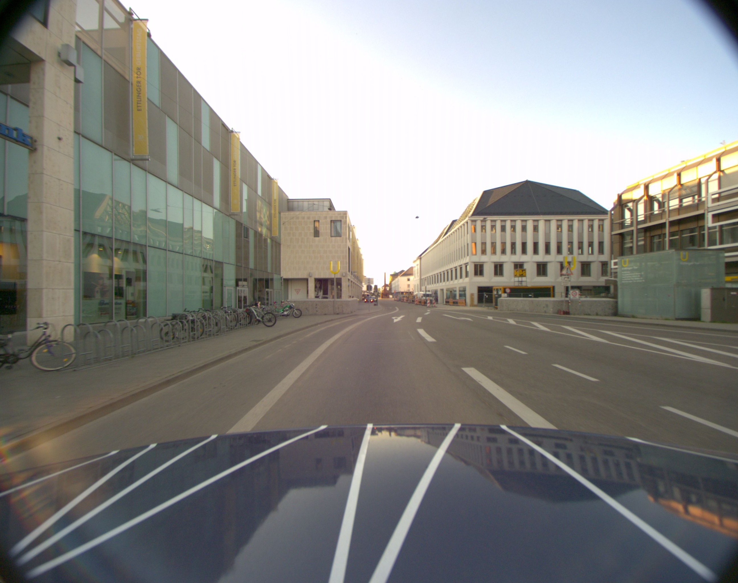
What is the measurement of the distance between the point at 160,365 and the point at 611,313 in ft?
83.9

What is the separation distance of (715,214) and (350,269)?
37172 millimetres

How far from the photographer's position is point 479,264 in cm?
3827

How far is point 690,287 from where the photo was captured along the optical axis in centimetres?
1490

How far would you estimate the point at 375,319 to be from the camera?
17376 millimetres

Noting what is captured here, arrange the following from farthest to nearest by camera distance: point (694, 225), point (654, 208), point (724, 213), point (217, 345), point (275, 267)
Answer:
point (275, 267) > point (654, 208) > point (694, 225) > point (724, 213) > point (217, 345)

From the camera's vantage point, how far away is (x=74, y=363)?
5.86m

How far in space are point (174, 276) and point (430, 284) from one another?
55595 mm

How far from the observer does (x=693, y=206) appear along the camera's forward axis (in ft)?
71.5

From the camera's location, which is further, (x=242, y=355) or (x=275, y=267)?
(x=275, y=267)

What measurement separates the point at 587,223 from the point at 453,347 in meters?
43.4

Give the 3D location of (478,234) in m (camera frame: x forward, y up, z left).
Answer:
(38.07, 8.76, -15.89)

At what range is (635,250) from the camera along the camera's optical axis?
2527 centimetres

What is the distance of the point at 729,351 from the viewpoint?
7172 millimetres

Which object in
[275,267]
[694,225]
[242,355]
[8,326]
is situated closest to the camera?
[242,355]

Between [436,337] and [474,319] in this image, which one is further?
[474,319]

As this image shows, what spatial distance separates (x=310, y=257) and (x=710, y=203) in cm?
3962

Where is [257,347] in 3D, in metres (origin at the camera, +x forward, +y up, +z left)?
(8.24, -1.68, 3.59)

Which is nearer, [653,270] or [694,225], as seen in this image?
[653,270]

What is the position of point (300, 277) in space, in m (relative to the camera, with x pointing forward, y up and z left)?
(38.21, 2.46, 10.31)

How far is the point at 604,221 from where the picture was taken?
3790 cm

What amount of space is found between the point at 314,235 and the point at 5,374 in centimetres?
3435

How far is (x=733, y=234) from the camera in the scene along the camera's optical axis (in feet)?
66.7
